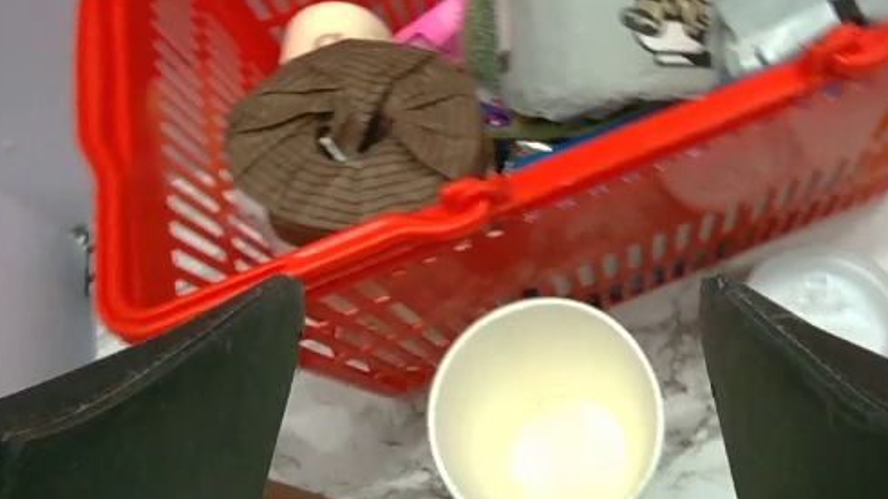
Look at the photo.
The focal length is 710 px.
direction to move the cream-white paper cup at <545, 416> to reach the round white lid at <841, 293>, left or right: right
The vertical direction in the picture that takes the cream-white paper cup at <545, 416> to the round white lid at <841, 293> is up.
